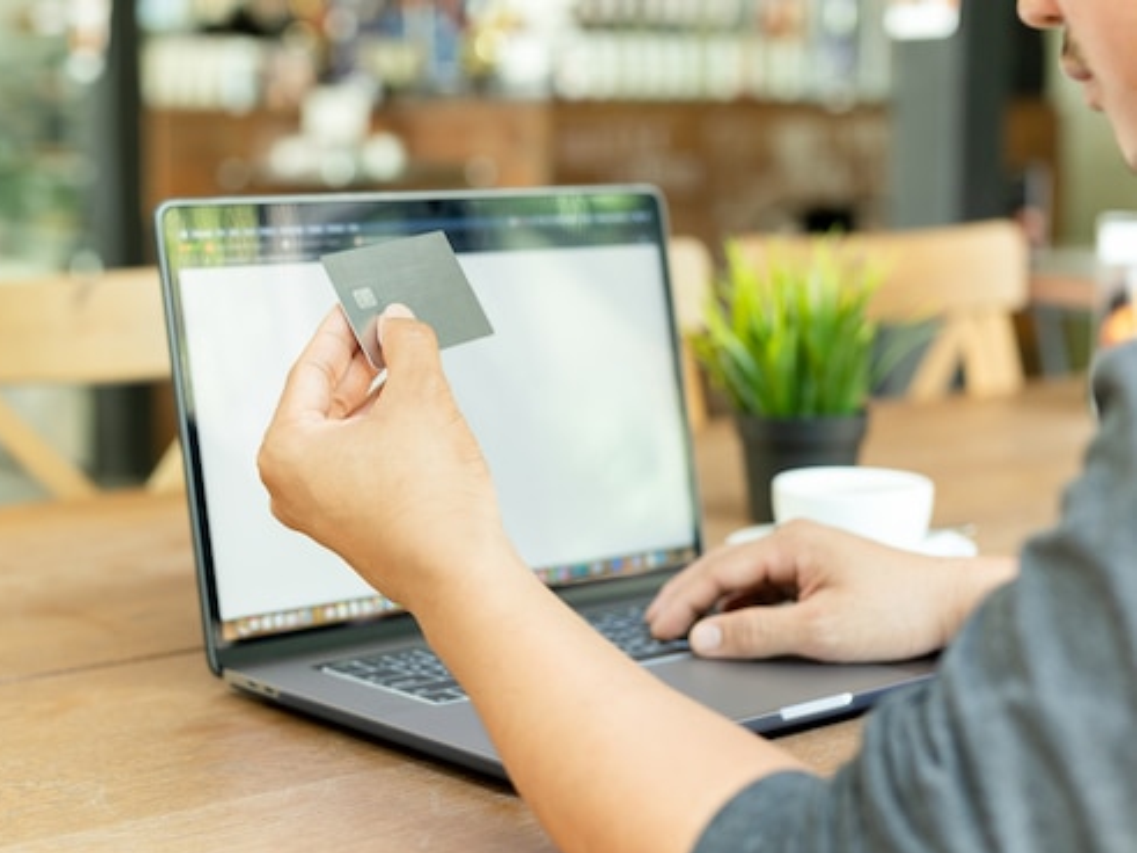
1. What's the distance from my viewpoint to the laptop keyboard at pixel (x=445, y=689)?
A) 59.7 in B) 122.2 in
A
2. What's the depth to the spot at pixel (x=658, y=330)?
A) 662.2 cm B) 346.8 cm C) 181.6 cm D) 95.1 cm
C
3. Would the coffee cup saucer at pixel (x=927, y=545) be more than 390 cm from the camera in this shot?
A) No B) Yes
A
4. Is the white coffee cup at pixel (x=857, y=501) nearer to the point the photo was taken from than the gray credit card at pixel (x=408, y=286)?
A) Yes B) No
B
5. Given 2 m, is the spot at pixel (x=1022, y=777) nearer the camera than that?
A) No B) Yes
B
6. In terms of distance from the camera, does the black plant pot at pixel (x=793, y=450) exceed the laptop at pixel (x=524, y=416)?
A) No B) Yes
B
